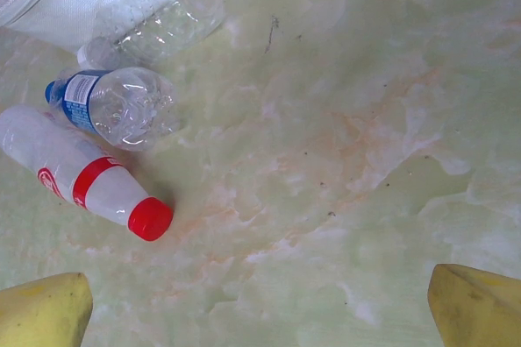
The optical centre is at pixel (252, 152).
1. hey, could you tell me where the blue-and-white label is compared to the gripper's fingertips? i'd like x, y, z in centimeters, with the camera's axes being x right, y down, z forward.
[-13.9, -7.4, 17.1]
